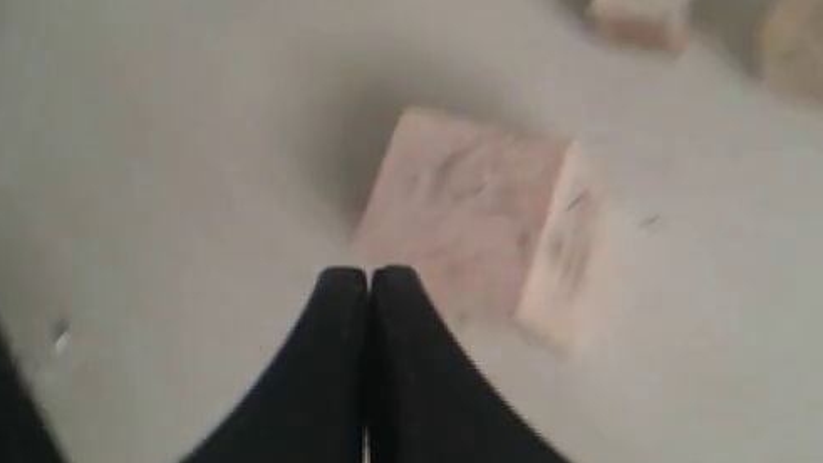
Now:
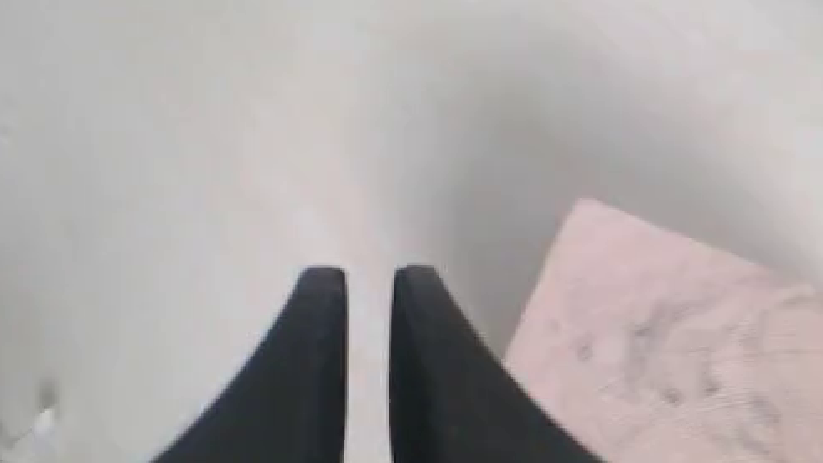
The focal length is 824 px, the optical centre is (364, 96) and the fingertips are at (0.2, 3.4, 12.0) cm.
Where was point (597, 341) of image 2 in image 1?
[419, 177]
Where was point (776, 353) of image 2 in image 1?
[508, 166]
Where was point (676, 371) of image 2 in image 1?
[460, 184]
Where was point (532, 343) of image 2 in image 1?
[385, 185]
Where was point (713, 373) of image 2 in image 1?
[478, 182]
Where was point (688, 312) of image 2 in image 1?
[464, 154]
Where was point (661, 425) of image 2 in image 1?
[455, 212]
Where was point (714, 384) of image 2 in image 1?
[479, 187]
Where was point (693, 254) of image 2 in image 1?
[465, 126]
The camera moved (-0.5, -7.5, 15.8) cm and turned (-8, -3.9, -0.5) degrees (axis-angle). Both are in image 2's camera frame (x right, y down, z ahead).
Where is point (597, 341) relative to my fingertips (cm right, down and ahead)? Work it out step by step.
In image 1: (419, 177)
Lens distortion: small
With the camera's turn undone = (419, 177) rotated by (8, 3.9, 0.5) degrees = (475, 63)
Shift in y = 63 − 341 = -278 px
Pixels from centre = 63 − 96 = -33 px
Depth = (focal length × move down − pixels from centre × move ahead) / shift = (824 × (-7.5) − (-33) × 15.8) / (-278) = (-6180 − (-521.4)) / (-278) = -5658.6 / (-278) = 20.4 cm
Right of the camera = (x − centre x) × depth / focal length = (597 − 364) × 20.4 / 824 = 5.8 cm
Down from the camera = (y − centre y) × depth / focal length = (341 − 96) × 20.4 / 824 = 6.1 cm
Offset = (right, down, depth) − fingertips = (5.8, 6.1, 20.4) − (0.2, 3.4, 12.0) = (5.6, 2.7, 8.4) cm
Between the fingers? no
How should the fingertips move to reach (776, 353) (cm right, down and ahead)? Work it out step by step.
In image 1: (508, 166)
Lens distortion: small
With the camera's turn undone = (508, 166) rotated by (8, 3.9, 0.5) degrees = (566, 52)
Shift in y = 52 − 353 = -301 px
Pixels from centre = 52 − 96 = -44 px
Depth = (focal length × move down − pixels from centre × move ahead) / shift = (824 × (-7.5) − (-44) × 15.8) / (-301) = (-6180 − (-695.2)) / (-301) = -5484.8 / (-301) = 18.2 cm
Right of the camera = (x − centre x) × depth / focal length = (776 − 364) × 18.2 / 824 = 9.1 cm
Down from the camera = (y − centre y) × depth / focal length = (353 − 96) × 18.2 / 824 = 5.7 cm
Offset = (right, down, depth) − fingertips = (9.1, 5.7, 18.2) − (0.2, 3.4, 12.0) = (8.9, 2.3, 6.2) cm
Between the fingers? no
